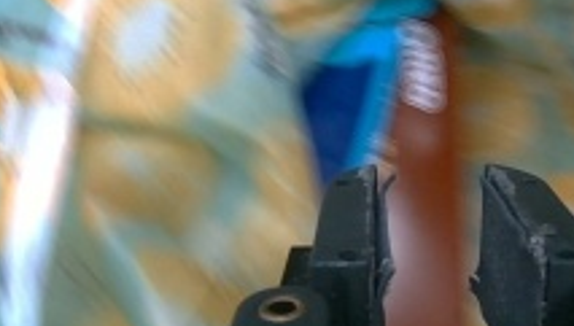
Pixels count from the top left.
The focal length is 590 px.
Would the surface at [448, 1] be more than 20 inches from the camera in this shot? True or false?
False
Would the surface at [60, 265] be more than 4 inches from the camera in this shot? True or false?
True
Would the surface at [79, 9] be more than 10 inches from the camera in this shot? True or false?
False
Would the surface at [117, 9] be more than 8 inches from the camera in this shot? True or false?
False
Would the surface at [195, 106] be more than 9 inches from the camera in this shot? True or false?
False
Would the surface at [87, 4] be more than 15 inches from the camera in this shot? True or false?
False
